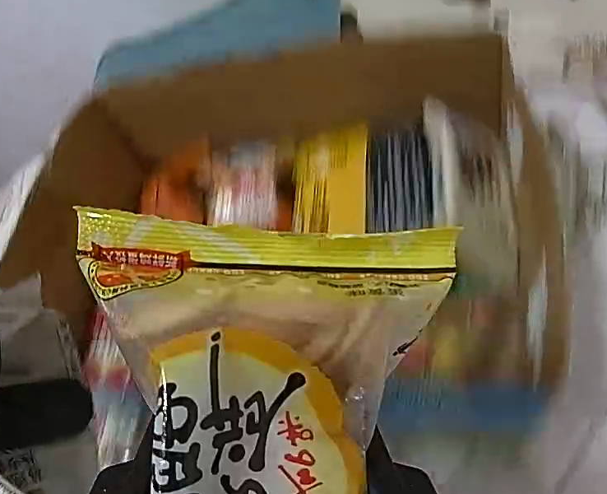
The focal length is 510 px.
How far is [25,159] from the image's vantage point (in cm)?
174.0

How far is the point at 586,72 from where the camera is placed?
815mm

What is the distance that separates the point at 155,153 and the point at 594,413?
418 mm

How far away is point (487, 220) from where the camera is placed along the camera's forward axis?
1.074 ft

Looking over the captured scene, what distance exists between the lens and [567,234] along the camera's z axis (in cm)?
32.9

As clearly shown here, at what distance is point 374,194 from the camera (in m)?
0.355

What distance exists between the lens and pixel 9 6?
1.171m

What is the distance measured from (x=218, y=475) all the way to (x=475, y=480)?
0.740 feet

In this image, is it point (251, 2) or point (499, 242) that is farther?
point (251, 2)

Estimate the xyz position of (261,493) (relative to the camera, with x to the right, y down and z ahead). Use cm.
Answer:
(-0.7, 4.6, 8.8)

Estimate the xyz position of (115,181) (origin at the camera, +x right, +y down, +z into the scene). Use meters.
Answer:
(-0.170, -0.062, 0.442)

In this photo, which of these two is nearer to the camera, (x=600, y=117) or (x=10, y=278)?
(x=10, y=278)

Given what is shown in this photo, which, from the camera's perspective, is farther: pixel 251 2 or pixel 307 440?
pixel 251 2

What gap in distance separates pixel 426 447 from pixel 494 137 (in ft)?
0.785

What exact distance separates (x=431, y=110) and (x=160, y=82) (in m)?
0.216

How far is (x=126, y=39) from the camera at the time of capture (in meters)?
1.282

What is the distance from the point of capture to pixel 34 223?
1.162 ft

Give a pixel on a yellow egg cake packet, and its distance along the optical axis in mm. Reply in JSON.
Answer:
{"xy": [257, 459], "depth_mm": 91}
